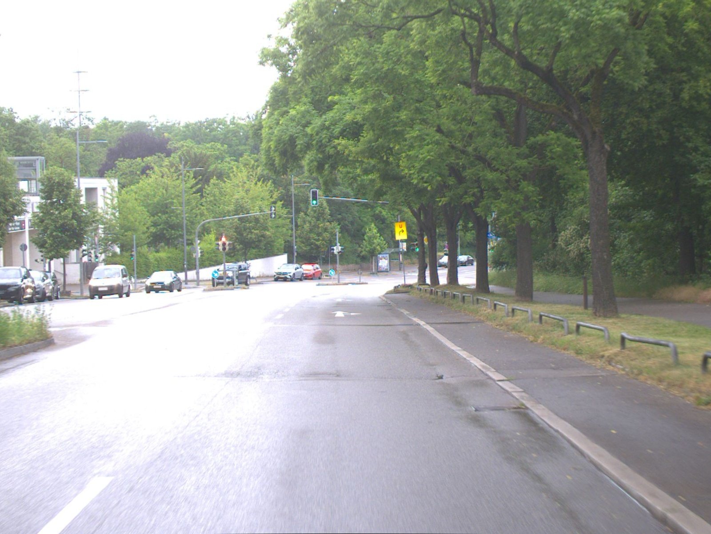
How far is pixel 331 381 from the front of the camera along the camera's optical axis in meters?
18.5

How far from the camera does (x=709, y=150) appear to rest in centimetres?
3794

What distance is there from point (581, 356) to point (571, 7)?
18.7ft

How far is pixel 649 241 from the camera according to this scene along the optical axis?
48.4m

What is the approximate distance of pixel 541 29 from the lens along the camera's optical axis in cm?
2407

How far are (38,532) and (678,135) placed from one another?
3148 centimetres

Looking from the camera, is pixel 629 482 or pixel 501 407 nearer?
pixel 629 482

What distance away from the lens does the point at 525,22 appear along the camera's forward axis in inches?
1059

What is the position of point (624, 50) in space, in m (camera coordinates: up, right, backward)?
(3.73, 4.67, -26.55)

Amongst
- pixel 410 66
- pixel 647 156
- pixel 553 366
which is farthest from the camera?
pixel 647 156

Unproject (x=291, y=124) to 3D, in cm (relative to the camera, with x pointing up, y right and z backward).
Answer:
(447, -202, -4819)

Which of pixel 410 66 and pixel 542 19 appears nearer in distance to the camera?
pixel 542 19

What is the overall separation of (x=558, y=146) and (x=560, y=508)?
2873 centimetres

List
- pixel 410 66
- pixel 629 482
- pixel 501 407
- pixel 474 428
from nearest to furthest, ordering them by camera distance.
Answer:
1. pixel 629 482
2. pixel 474 428
3. pixel 501 407
4. pixel 410 66

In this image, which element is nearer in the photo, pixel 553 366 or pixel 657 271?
pixel 553 366

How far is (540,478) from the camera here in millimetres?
10398

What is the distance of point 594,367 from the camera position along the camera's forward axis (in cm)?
1956

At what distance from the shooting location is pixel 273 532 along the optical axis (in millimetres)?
8263

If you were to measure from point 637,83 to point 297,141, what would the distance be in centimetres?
1445

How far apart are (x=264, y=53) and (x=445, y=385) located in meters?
21.8

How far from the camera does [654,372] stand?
16.4 meters

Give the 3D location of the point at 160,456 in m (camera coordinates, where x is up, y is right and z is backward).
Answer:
(-1.38, -1.43, -11.14)

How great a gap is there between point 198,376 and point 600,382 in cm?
508
